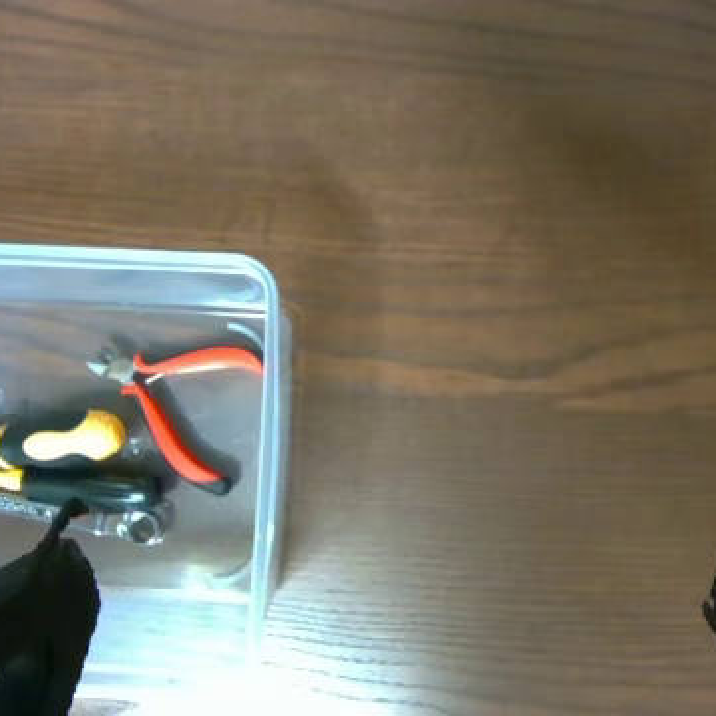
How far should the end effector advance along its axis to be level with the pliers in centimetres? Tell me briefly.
25.8 centimetres more.
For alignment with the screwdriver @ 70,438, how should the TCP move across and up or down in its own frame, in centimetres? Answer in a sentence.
Shift 17.5 centimetres left and 11.0 centimetres down.
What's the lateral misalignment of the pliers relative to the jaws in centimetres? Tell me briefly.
15.6 centimetres left, approximately.
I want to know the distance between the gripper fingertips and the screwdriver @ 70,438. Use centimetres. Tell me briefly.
Roughly 30.1 centimetres.
